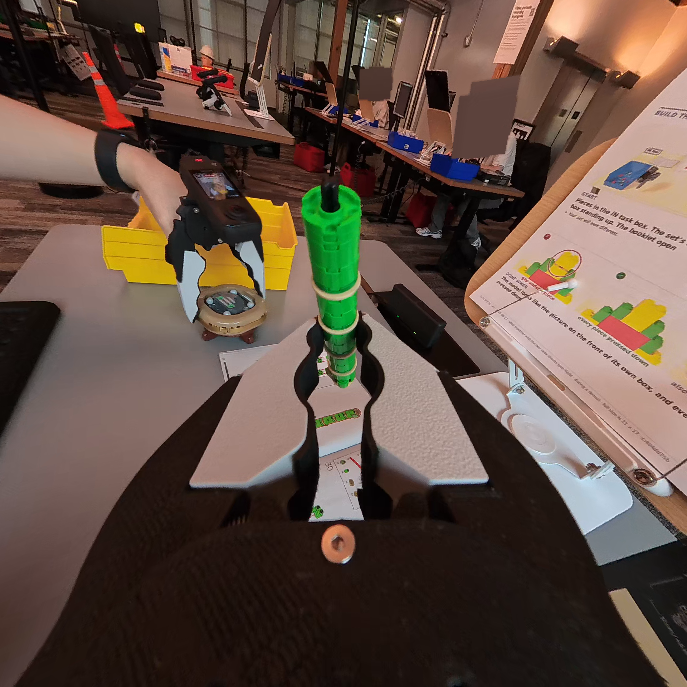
[INFO] depth of point (188, 71) (cm): 315
[INFO] point (374, 233) camera distance (cm): 294
[INFO] lens-to-point (533, 469) distance (cm): 7
[INFO] estimated depth of point (371, 191) (cm): 385
[INFO] range point (188, 71) to point (374, 233) (cm): 274
